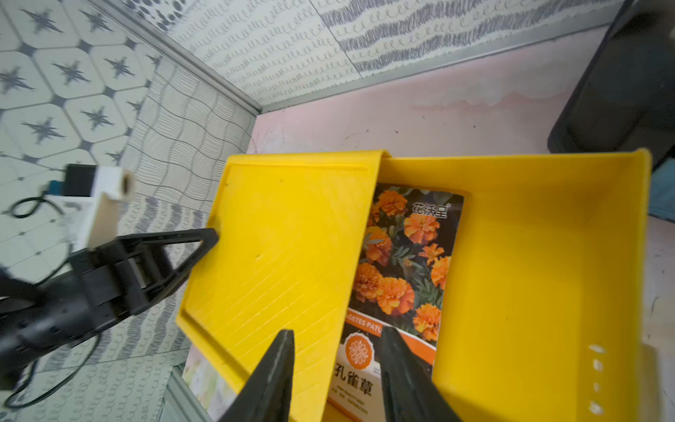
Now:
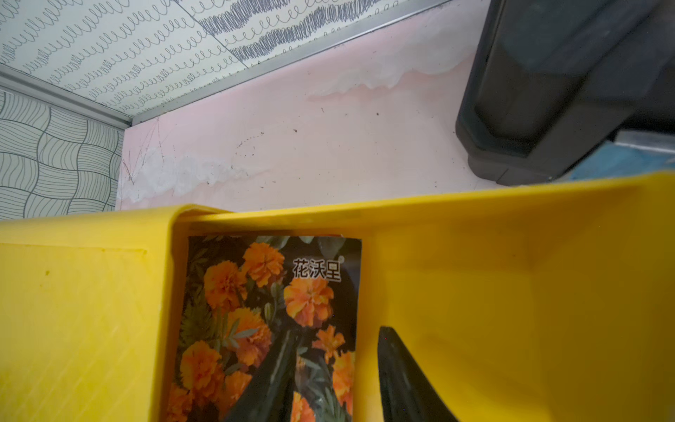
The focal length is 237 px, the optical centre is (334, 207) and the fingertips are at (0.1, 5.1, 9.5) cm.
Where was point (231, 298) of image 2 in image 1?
[369, 219]
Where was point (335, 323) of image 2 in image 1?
[438, 242]
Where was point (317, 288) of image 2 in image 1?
[428, 221]
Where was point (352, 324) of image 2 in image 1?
[450, 245]
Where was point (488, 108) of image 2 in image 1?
[576, 127]
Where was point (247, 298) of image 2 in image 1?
[378, 221]
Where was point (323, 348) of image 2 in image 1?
[426, 256]
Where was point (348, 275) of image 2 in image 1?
[452, 215]
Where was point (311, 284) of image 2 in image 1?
[424, 218]
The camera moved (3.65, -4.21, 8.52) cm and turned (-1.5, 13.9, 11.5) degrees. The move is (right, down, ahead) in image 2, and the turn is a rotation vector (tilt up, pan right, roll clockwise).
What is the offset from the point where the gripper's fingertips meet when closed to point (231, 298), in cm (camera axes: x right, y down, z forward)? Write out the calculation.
In image 1: (369, 219)
Lens distortion: small
Corrected for the turn = (369, 219) rotated by (1.5, -13.9, -11.5) degrees = (313, 211)
Shift in y = 211 - 298 = -87 px
Pixels from centre = 211 - 207 = 4 px
Depth = (focal length * move down - pixels from centre * move ahead) / shift = (237 * (-4.21) - 4 * 8.52) / (-87) = (-997.77 - 34.08) / (-87) = -1031.85 / (-87) = 11.9 cm
Right of the camera ≈ -5.1 cm
Down from the camera ≈ 4.3 cm
Offset = (right, down, depth) - fingertips = (-5.1, 4.3, 11.9) - (0.1, 5.1, 9.5) = (-5.2, -0.8, 2.4) cm
If I closed now, would that point be between the fingertips? no
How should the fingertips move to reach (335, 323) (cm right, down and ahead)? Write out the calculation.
In image 1: (438, 242)
Lens distortion: small
Corrected for the turn = (438, 242) rotated by (1.5, -13.9, -11.5) degrees = (379, 219)
Shift in y = 219 - 323 = -104 px
Pixels from centre = 219 - 207 = 12 px
Depth = (focal length * move down - pixels from centre * move ahead) / shift = (237 * (-4.21) - 12 * 8.52) / (-104) = (-997.77 - 102.24) / (-104) = -1100.01 / (-104) = 10.6 cm
Right of the camera ≈ 0.1 cm
Down from the camera ≈ 4.9 cm
Offset = (right, down, depth) - fingertips = (0.1, 4.9, 10.6) - (0.1, 5.1, 9.5) = (0.0, -0.2, 1.1) cm
If I closed now, would that point be between the fingertips? maybe
